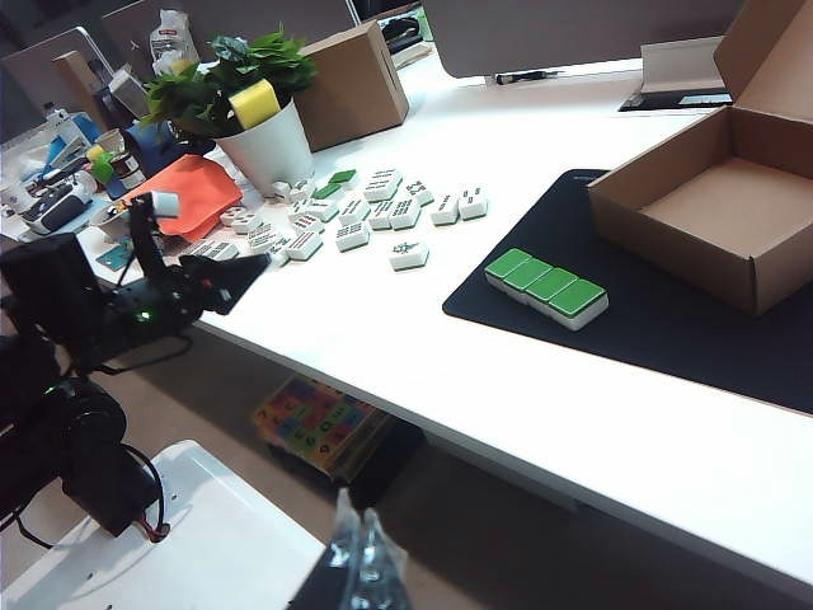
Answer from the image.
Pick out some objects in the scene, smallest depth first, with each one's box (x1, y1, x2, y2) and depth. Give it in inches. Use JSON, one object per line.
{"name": "black mat", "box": [443, 170, 813, 413], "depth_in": 20.0}
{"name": "open cardboard box", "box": [589, 0, 813, 315], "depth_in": 23.1}
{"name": "yellow sponge", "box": [229, 80, 281, 130], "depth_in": 39.1}
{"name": "potted green plant", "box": [142, 27, 316, 196], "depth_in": 39.6}
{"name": "white plant pot", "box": [216, 100, 314, 197], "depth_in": 41.1}
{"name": "closed brown cardboard box", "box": [295, 22, 409, 151], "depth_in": 44.0}
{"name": "white plastic bag", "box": [150, 9, 199, 76], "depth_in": 65.5}
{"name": "closed brown cardboard box", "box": [52, 51, 112, 131], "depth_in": 69.9}

